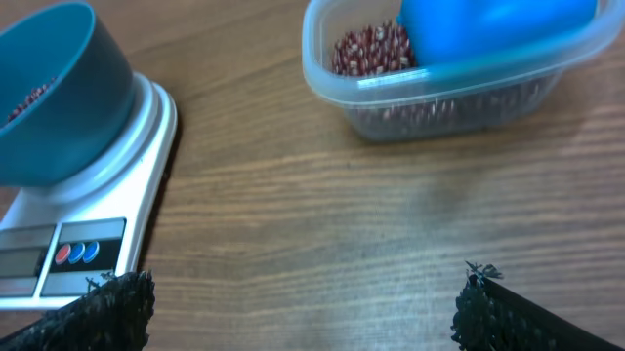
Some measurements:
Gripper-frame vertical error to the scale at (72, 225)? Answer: down: 7.0 centimetres
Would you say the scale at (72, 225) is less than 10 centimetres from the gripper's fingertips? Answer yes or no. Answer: no
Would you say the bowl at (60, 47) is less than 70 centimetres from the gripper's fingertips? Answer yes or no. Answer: yes
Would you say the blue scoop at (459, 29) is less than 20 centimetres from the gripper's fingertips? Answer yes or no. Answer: yes
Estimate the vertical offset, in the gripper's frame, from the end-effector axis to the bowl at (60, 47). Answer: up: 5.7 centimetres
